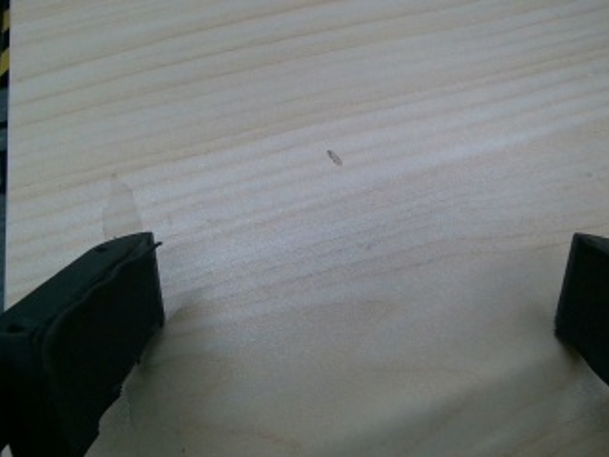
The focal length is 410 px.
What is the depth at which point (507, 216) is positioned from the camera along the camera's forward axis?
0.351 ft

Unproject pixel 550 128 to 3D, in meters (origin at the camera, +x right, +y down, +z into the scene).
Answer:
(0.073, -0.030, 0.119)

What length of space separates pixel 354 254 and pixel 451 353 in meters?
0.033

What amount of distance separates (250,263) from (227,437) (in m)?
0.040

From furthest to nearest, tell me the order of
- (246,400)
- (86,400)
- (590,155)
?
(590,155) > (246,400) > (86,400)

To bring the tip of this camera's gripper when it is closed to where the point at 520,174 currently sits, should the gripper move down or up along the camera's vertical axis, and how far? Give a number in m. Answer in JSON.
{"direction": "up", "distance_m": 0.023}

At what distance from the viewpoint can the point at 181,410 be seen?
0.092 metres

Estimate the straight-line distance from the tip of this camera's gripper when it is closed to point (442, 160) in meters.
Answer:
0.037

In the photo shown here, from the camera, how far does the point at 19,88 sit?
0.462ft

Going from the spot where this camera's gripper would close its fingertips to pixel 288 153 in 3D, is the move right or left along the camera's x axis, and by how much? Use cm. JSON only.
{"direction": "left", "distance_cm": 1.9}

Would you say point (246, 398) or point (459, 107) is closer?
point (246, 398)

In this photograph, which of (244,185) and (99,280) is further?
(244,185)

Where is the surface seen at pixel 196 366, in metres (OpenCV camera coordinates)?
(-0.025, 0.032, 0.095)

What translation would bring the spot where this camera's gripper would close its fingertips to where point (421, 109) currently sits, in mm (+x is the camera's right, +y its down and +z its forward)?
(22, -44, 12)

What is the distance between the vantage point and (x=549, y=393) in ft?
0.287

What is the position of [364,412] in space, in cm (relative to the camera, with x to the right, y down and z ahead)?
(1.3, 4.0, 8.8)

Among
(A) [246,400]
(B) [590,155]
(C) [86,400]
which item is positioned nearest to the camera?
(C) [86,400]

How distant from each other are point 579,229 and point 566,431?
1.96 inches

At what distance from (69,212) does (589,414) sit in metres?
0.137

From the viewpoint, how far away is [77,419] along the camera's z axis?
0.207 ft

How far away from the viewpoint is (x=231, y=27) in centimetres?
14.8

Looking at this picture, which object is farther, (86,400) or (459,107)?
(459,107)

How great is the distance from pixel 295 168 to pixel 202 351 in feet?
0.179

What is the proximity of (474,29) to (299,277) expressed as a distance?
10.7cm

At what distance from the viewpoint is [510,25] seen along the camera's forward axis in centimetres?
14.0

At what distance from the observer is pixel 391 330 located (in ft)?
0.315

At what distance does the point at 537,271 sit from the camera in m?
0.100
